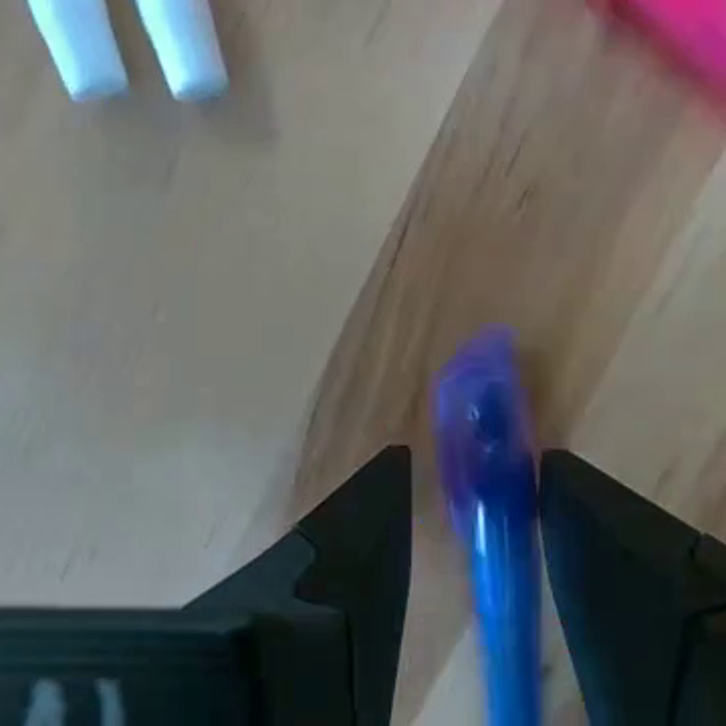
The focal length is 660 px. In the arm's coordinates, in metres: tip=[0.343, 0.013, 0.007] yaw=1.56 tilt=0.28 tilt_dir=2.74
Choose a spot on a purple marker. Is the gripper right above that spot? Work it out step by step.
Purple marker: pixel (482, 485)
Spot straight below the gripper: (488, 484)
Error right in the image ~ -0.002 m
Error up in the image ~ 0.001 m
Image right, in the arm's axes = (cos(yaw), sin(yaw)) = (cos(1.56), sin(1.56)) = (0.011, 1.000)
Image up, in the arm's axes = (-sin(yaw), cos(yaw)) = (-1.000, 0.011)
Move = error right * image right + error up * image up = -0.002 * (0.011, 1.000) + 0.001 * (-1.000, 0.011) = (-0.001, -0.002) m
Goal = tip + move = (0.343, 0.013) + (-0.001, -0.002) = (0.342, 0.011) m
Length of the move = sqrt((-0.001)**2 + (-0.002)**2) = 0.002 m
Lined up (within 0.02 m)? 0.002 < 0.02, so yes
